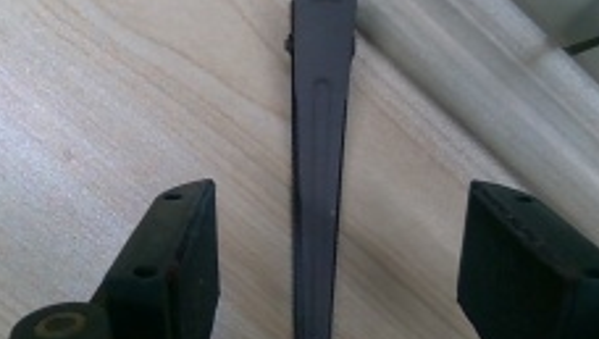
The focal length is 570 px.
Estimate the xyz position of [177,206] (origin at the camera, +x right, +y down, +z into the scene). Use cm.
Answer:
(-2.0, 0.6, 9.1)

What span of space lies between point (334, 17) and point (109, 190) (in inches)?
2.37

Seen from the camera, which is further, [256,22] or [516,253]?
[256,22]

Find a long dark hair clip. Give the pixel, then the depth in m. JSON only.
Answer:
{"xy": [319, 153], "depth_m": 0.117}

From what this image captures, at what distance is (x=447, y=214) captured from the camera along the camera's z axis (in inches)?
4.93

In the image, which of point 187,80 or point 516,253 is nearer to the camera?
point 516,253

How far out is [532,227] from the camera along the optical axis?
8.4cm

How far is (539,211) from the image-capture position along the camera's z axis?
0.291 feet

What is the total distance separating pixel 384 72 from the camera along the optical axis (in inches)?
4.89

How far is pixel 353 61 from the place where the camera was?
12.4cm

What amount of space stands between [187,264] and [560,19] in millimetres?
87

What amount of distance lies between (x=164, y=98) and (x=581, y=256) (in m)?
0.086

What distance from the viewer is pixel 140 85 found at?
0.405 feet

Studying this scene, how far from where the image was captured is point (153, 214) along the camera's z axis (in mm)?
89

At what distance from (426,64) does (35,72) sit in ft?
0.276

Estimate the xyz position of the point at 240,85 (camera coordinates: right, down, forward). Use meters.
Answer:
(-0.013, -0.018, 0.124)

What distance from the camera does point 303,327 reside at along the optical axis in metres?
0.122
